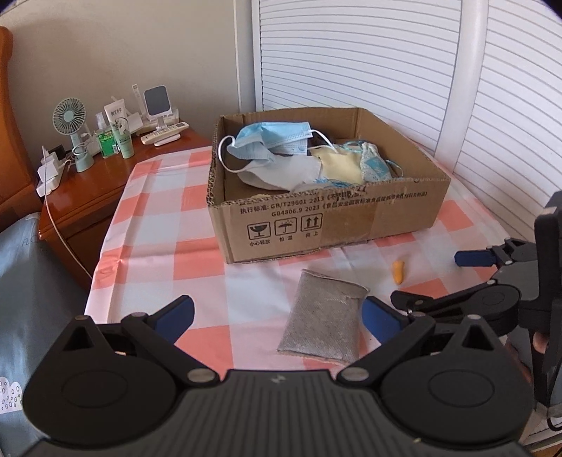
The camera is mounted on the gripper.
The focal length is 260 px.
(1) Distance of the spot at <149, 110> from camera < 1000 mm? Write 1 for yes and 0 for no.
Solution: 1
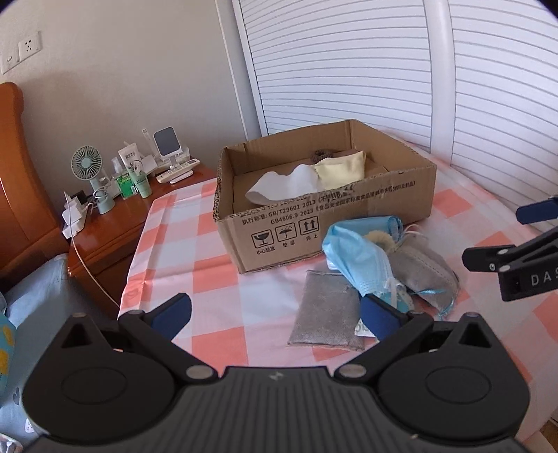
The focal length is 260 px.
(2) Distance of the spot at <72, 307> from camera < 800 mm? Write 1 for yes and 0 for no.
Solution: 1
